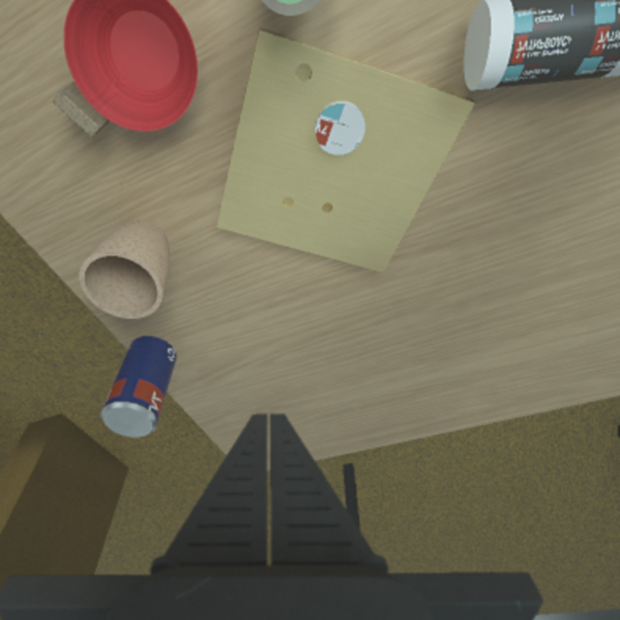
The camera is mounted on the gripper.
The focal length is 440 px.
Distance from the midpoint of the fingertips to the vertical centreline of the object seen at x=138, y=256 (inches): 8.6
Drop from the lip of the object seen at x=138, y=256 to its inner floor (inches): 3.3
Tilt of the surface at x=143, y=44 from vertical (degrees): 90
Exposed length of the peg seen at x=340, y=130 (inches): 0.3
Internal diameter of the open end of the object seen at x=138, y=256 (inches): 2.8
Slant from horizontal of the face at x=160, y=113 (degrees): 60
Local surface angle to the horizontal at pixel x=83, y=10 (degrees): 60
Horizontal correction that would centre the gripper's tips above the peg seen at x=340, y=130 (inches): 1.9
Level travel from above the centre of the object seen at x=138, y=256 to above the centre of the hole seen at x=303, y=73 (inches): 9.5
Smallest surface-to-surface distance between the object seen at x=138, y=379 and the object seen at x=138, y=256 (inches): 4.0
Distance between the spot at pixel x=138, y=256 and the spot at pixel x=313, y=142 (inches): 7.6
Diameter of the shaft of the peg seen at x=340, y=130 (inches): 1.7
